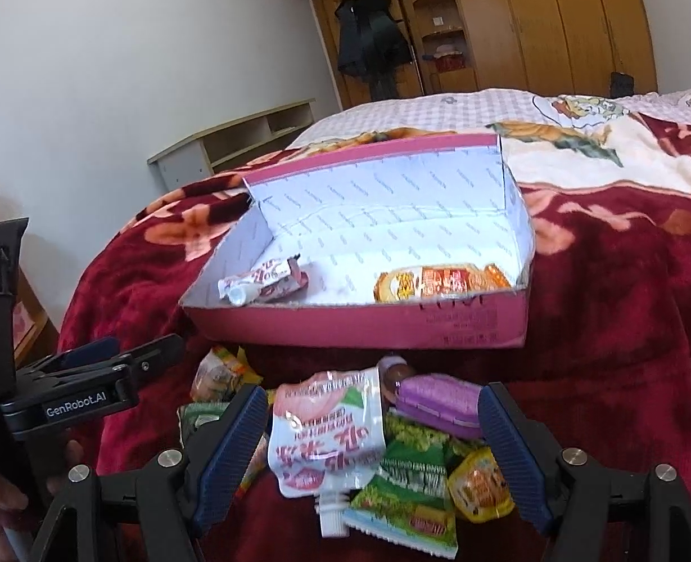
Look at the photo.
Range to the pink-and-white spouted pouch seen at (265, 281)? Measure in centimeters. Roughly 27.6 cm.
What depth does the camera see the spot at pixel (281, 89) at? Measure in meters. Roughly 2.464 m.
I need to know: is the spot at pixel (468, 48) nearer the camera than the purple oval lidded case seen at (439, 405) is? No.
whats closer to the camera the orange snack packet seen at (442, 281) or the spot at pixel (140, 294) The orange snack packet seen at (442, 281).
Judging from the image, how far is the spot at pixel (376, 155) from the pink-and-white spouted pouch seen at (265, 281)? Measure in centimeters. Roughly 15.4 cm.
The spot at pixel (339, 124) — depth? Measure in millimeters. Roughly 1085 mm.
